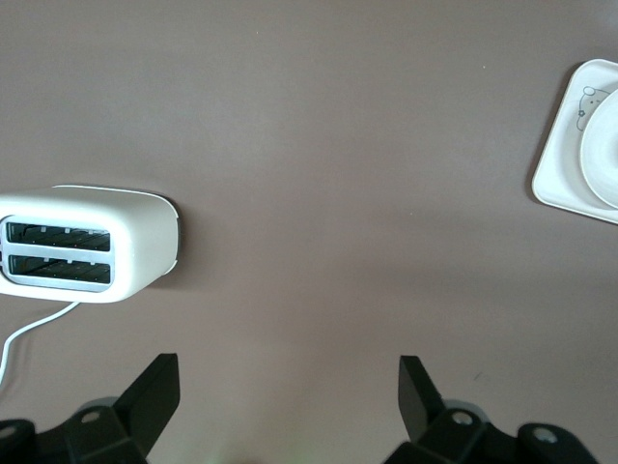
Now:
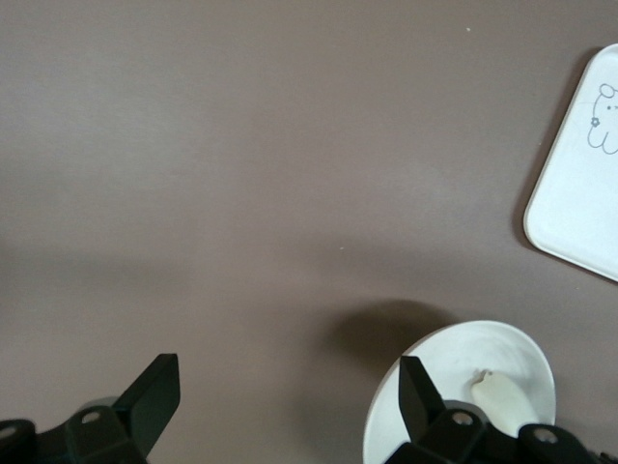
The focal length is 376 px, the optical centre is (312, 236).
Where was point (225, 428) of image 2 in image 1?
[348, 324]
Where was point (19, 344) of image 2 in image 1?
[236, 280]
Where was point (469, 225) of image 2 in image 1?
[493, 192]
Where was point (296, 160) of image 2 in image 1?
[379, 164]
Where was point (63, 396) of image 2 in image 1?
[259, 307]
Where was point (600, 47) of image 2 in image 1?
[582, 62]
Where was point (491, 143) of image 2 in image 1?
[505, 137]
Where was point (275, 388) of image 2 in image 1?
[376, 300]
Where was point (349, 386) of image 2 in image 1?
[420, 297]
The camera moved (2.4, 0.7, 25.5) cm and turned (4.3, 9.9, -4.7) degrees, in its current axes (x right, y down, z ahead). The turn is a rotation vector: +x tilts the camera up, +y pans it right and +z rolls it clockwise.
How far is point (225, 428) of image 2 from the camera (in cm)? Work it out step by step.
Match in image 1: (348, 324)
Lens distortion: small
Corrected for the turn = (348, 324) rotated by (-4.3, -9.9, 4.7) degrees = (274, 354)
Parallax in y = 354 − 428 = -74 px
Pixels from centre = 354 − 236 = 118 px
Depth = (focal length × move down − pixels from centre × move ahead) ÷ parallax = (376 × 0.7 − 118 × 25.5) ÷ (-74) = (263.2 − 3009) ÷ (-74) = -2745.8 ÷ (-74) = 37.1 cm
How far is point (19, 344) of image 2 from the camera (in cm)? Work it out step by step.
Match in image 1: (236, 280)
Lens distortion: small
Corrected for the turn = (236, 280) rotated by (-4.3, -9.9, 4.7) degrees = (159, 302)
Parallax in x = 159 − 19 = 140 px
Pixels from centre = 159 − 312 = -153 px
Depth = (focal length × move right − pixels from centre × move ahead) ÷ parallax = (376 × 2.4 − (-153) × 25.5) ÷ 140 = (902.4 − (-3901.5)) ÷ 140 = 4803.9 ÷ 140 = 34.3 cm
